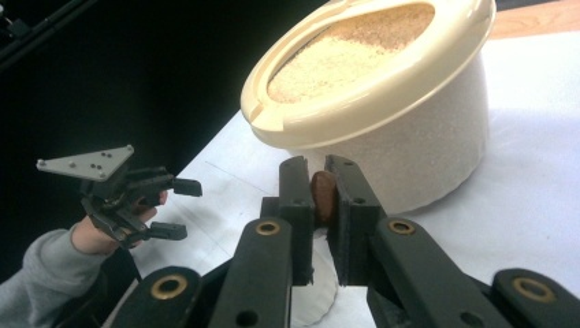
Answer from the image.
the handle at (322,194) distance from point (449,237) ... 19 cm
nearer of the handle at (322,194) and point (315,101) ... the handle at (322,194)
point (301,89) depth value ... 22 cm
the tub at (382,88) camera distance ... 16 cm
